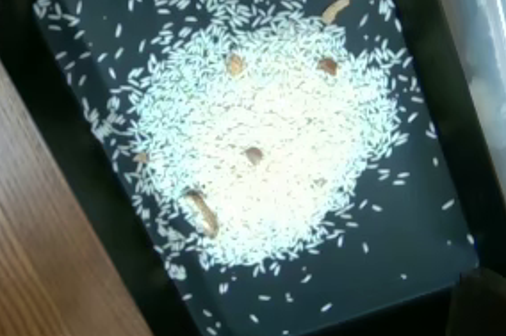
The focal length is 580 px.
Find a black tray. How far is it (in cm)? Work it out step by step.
Location: (398, 278)
Opposite edges: (96, 229), (458, 64)
Span in pixels = √((458 − 96)² + (229 − 64)²) = 398 px
Real span ≈ 20.9 cm
Depth = focal length × real span ÷ span in pixels = 580 × 20.9 ÷ 398 = 30.5 cm
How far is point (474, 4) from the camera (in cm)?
23.2
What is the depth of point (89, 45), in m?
0.299
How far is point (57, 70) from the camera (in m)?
0.304
